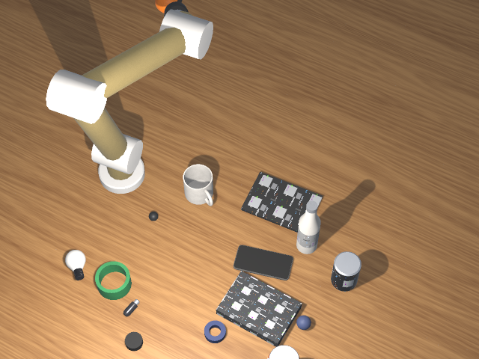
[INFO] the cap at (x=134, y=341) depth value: 2.53 metres
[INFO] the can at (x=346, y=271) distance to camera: 2.53 metres
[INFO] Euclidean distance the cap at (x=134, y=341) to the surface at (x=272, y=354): 0.39 metres
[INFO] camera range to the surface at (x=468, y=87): 2.98 metres
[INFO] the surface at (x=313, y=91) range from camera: 2.97 metres
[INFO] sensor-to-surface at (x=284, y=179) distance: 2.81 metres
